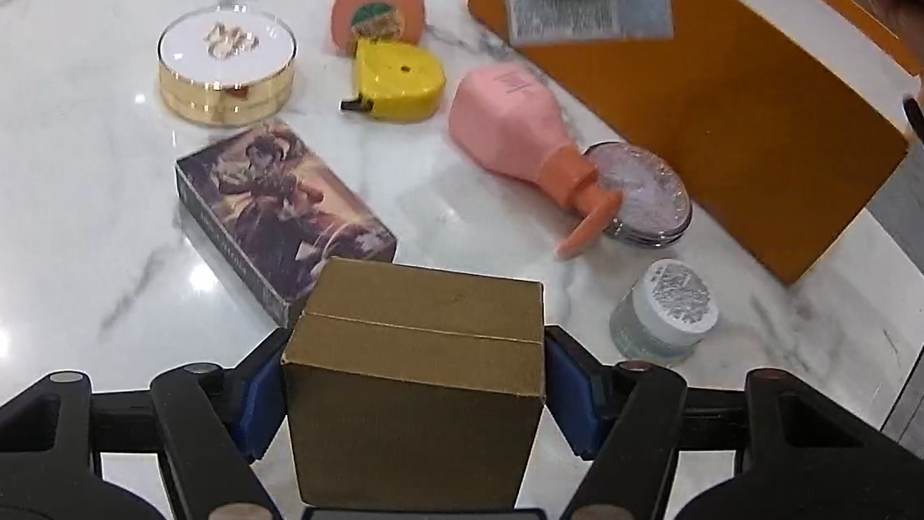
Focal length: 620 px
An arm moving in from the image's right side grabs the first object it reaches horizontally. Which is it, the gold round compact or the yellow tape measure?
The yellow tape measure
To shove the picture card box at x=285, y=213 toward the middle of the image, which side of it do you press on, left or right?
Left
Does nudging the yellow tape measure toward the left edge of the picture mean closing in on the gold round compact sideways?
Yes
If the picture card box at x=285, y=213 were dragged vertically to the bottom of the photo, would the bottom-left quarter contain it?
Yes
